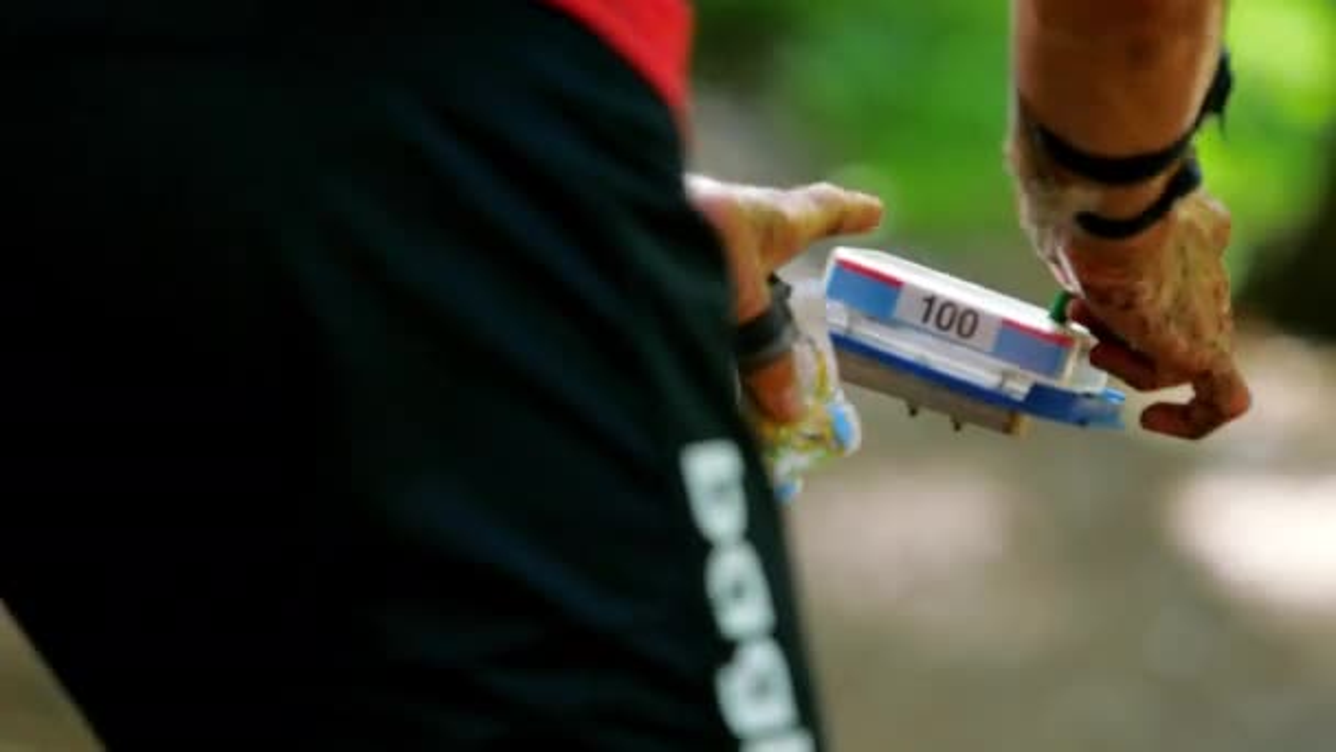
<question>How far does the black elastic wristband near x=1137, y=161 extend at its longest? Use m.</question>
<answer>0.08 metres.</answer>
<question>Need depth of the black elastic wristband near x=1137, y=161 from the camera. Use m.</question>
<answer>1.49 metres.</answer>
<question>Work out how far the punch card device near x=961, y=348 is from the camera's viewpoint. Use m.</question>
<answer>1.59 metres.</answer>
